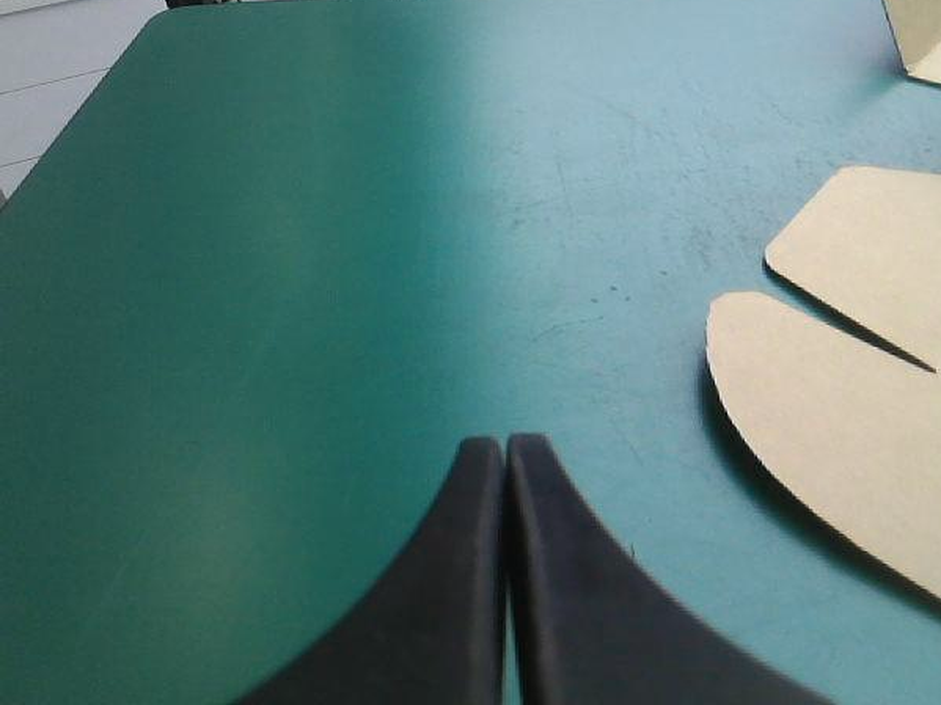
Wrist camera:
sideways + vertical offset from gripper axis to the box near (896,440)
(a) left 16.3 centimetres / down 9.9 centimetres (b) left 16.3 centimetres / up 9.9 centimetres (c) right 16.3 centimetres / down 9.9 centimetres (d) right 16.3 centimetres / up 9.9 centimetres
c
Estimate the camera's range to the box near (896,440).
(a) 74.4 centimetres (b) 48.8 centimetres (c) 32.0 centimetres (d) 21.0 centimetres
c
